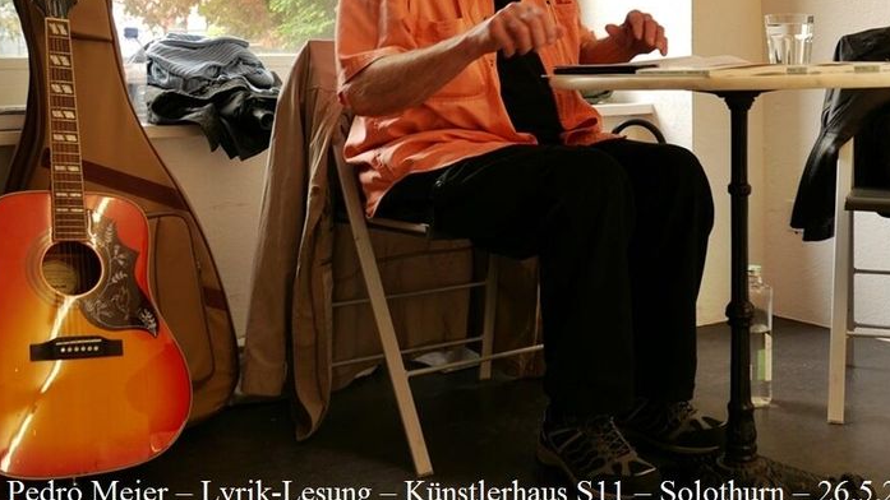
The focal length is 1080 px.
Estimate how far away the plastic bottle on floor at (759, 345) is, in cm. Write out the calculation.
Opposite edges: (759, 265), (764, 408)
Actual span ≈ 29.5 cm
Apparent span = √((764 - 759)² + (408 - 265)²) = 143 px
Distance from the camera = focal length · actual span / apparent span = 1080 · 29.5 / 143 = 222.8 cm
